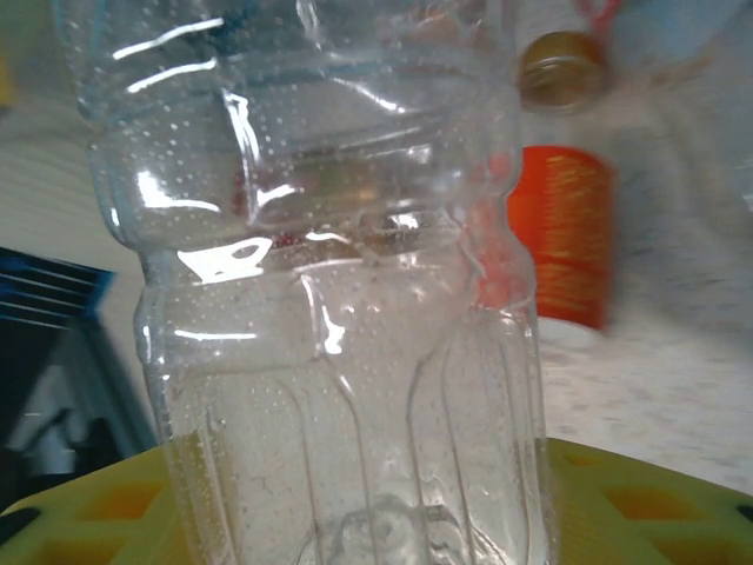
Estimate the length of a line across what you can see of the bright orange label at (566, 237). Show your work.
Physical size ≈ 3.6 cm
Edges: (517, 236), (611, 238)
Apparent size = √((611 − 517)² + (238 − 236)²) = 94 px
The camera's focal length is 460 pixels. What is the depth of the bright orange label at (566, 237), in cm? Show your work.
Distance from the camera = focal length × physical size ÷ apparent size = 460 × 3.6 ÷ 94 = 17.6 cm
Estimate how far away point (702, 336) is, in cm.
18.7
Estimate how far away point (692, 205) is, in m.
0.20
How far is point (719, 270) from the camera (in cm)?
19.0
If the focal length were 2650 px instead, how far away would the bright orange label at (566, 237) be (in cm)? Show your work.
Distance from the camera = focal length × physical size ÷ apparent size = 2650 × 3.6 ÷ 94 = 101.5 cm
